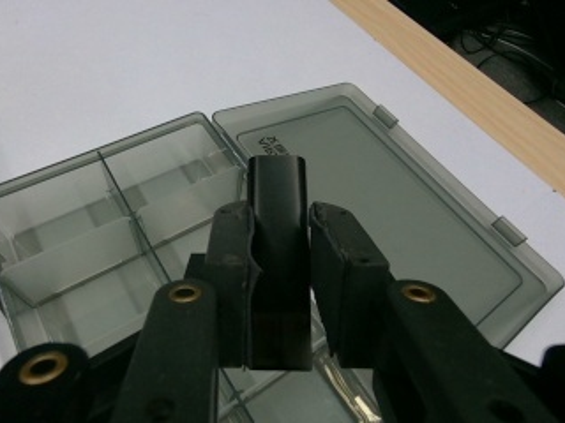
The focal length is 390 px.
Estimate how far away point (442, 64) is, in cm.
37.3
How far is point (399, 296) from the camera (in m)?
0.068
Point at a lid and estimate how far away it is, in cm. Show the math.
Position in the image: (456, 247)
Edges: (267, 100), (541, 306)
Span in the image = sqrt((541 - 267)**2 + (306 - 100)**2) = 343 px
Physical span ~ 22.0 cm
Depth = focal length * physical span / span in the image = 390 * 22.0 / 343 = 25.0 cm
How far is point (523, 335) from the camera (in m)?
0.218
